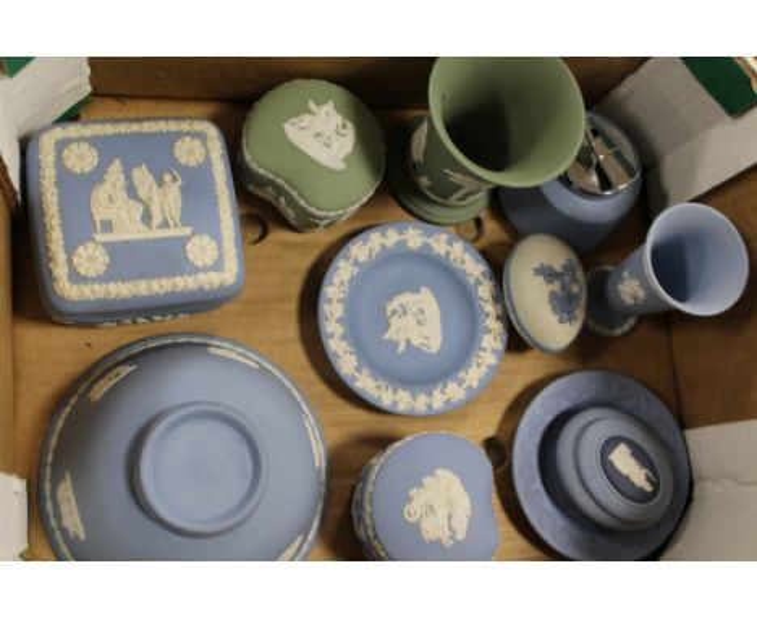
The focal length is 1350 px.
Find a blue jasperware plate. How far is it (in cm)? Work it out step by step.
Pixel: (413, 319)
Endpoints: (359, 235), (465, 403)
Apparent span = sqrt((465 - 359)**2 + (403 - 235)**2) = 199 px
Real span ~ 10.9 cm
Depth = focal length * real span / apparent span = 1350 * 10.9 / 199 = 73.9 cm
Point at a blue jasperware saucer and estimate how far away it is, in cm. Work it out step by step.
Pixel: (600, 468)
Endpoints: (566, 376), (634, 558)
Apparent span = sqrt((634 - 566)**2 + (558 - 376)**2) = 194 px
Real span ~ 10.6 cm
Depth = focal length * real span / apparent span = 1350 * 10.6 / 194 = 73.8 cm
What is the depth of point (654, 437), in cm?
74.4
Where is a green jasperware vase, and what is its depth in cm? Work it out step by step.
Pixel: (486, 135)
Endpoints: (393, 191), (575, 80)
Apparent span = sqrt((575 - 393)**2 + (191 - 80)**2) = 213 px
Real span ~ 11.3 cm
Depth = focal length * real span / apparent span = 1350 * 11.3 / 213 = 71.6 cm
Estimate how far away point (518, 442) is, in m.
0.741
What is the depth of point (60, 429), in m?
0.673
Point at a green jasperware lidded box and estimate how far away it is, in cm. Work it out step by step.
Pixel: (312, 152)
Endpoints: (269, 93), (353, 212)
Apparent span = sqrt((353 - 269)**2 + (212 - 93)**2) = 146 px
Real span ~ 7.7 cm
Depth = focal length * real span / apparent span = 1350 * 7.7 / 146 = 71.2 cm
